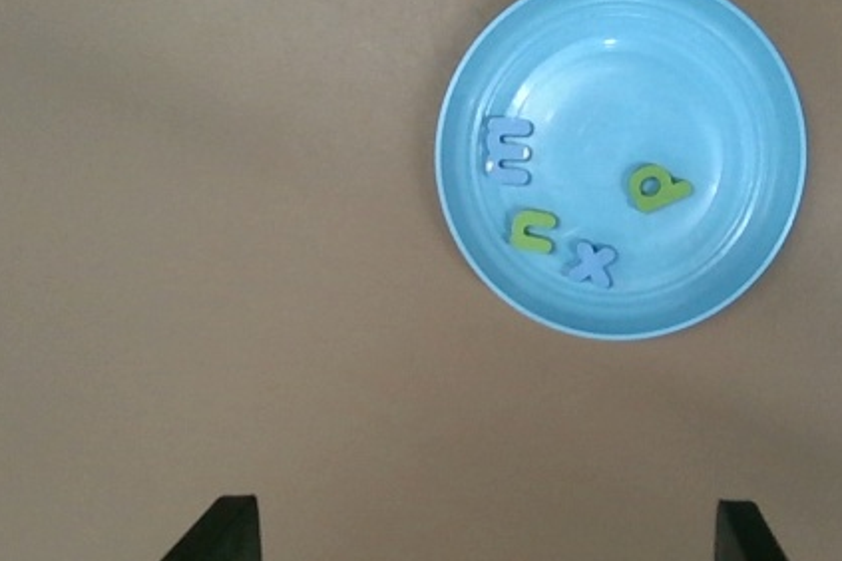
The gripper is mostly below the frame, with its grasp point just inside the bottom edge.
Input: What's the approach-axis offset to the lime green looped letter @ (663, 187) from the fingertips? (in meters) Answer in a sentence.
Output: Projected onto the approach axis, the distance from the fingertips to the lime green looped letter @ (663, 187) comes to 0.275 m.
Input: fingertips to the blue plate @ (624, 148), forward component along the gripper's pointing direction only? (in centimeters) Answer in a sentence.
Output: The fingertips would draw even with the blue plate @ (624, 148) after a forward move of 28.1 cm.
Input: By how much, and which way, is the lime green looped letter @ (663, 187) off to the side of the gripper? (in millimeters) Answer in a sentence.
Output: In the left-right direction, the lime green looped letter @ (663, 187) is displaced from the claw by 81 mm to the right.
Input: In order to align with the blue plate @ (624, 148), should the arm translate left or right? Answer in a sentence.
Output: Relative to the end effector, the blue plate @ (624, 148) falls on the right.
